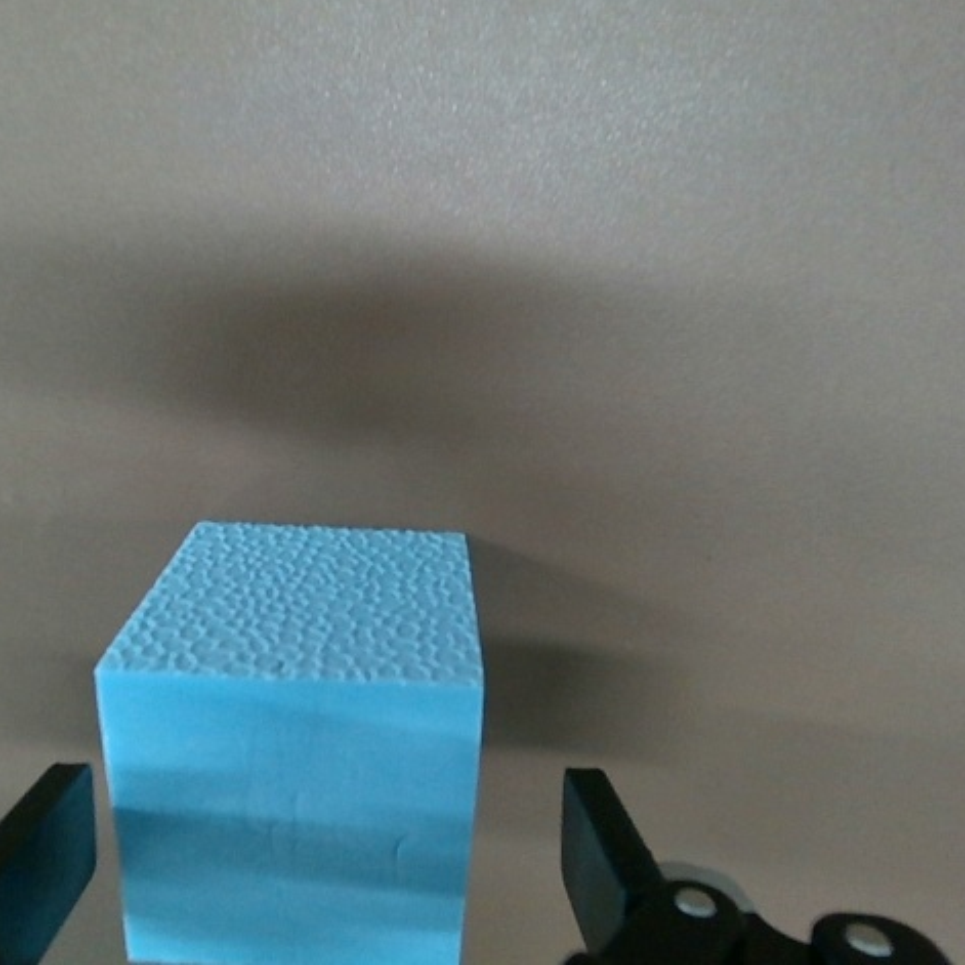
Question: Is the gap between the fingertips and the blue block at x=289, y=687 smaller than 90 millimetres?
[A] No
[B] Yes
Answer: [B] Yes

